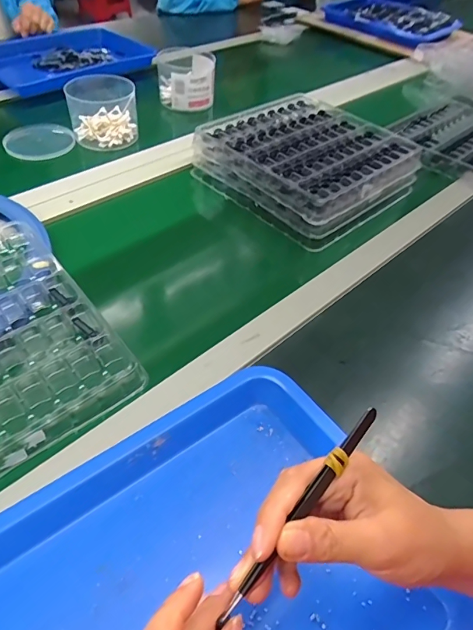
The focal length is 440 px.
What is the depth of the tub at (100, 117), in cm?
73.7
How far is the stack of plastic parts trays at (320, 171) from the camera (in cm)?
68.9
